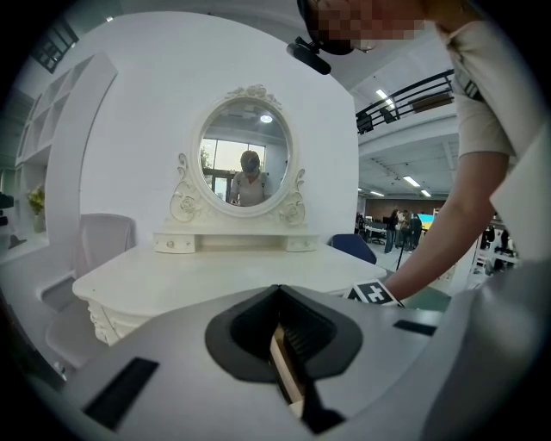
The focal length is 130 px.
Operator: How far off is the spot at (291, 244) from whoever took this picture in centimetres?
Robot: 53.1 cm.
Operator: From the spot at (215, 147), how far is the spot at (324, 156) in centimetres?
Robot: 55.9 cm.
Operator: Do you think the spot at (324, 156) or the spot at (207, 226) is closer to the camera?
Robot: The spot at (207, 226).
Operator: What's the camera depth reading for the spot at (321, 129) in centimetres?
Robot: 63.8 cm.
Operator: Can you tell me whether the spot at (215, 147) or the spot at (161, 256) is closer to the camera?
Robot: The spot at (161, 256).
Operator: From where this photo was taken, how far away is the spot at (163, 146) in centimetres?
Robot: 40.6 cm.
